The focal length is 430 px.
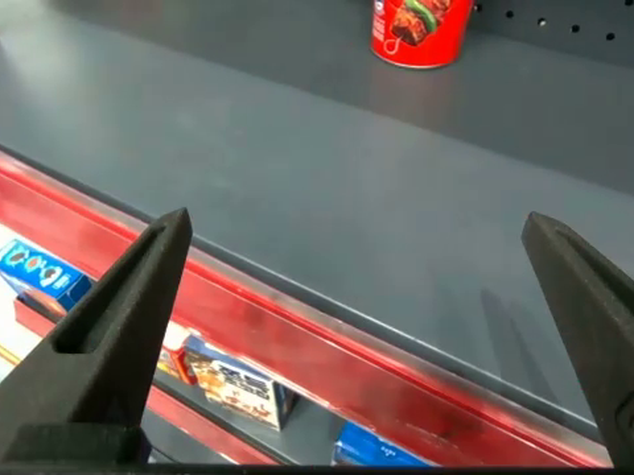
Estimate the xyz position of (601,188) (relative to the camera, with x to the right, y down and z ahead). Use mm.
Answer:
(155, -27, 228)

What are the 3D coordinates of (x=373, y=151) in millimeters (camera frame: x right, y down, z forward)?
(33, -50, 249)

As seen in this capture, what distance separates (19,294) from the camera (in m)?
0.603

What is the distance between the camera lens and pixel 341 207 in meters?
0.223

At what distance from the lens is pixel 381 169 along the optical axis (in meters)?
0.239

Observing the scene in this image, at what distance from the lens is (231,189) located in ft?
0.763

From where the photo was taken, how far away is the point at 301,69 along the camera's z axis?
30.3 centimetres

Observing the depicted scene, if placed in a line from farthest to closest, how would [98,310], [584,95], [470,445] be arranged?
[584,95]
[470,445]
[98,310]

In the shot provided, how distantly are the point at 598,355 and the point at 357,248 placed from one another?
126mm

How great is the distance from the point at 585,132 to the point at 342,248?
173 mm

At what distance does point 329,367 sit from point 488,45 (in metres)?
0.269

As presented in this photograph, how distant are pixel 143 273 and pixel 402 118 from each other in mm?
212

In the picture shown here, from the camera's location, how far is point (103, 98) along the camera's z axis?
286mm

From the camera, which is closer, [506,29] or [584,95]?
[584,95]

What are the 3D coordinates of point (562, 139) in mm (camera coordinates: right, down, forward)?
(147, -59, 253)

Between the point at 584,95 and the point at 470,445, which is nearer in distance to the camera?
the point at 470,445

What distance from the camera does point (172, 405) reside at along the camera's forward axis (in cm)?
56.6

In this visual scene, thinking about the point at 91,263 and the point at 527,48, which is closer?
the point at 91,263

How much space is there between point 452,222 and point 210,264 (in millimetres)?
120

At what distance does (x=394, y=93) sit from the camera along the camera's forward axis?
283 mm

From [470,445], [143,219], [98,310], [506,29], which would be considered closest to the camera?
[98,310]

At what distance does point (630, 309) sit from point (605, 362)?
13mm

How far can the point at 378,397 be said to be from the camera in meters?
0.186
